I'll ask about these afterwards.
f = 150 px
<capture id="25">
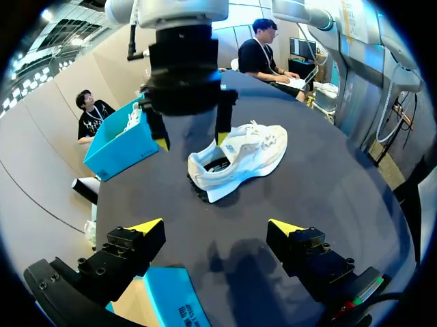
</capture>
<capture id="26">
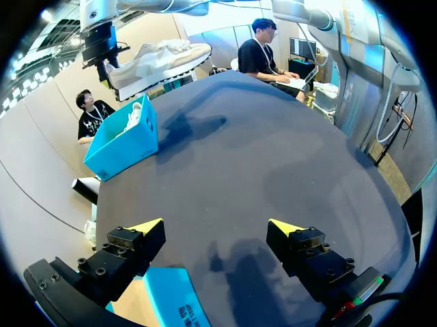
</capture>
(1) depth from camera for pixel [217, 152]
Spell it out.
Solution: Four hundred thirty-six millimetres
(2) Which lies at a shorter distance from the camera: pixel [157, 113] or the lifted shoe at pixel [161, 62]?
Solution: The lifted shoe at pixel [161, 62]
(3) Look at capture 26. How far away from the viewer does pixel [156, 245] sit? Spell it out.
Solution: Eighty-seven millimetres
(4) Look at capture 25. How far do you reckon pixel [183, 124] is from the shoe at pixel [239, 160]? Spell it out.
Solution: Three hundred eighty-six millimetres
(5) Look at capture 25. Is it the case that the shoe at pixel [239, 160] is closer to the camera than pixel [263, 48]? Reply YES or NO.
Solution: YES
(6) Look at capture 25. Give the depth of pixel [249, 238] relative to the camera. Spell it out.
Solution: Two hundred seventy-two millimetres
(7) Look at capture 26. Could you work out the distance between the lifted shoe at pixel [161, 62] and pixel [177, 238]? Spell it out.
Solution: Four hundred twenty-two millimetres
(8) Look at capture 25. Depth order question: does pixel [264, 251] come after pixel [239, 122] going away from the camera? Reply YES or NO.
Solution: NO
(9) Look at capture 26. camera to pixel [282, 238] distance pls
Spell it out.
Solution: Eighty-one millimetres
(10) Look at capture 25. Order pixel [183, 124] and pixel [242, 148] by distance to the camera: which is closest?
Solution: Pixel [242, 148]
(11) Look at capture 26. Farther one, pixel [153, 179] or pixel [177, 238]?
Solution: Pixel [153, 179]
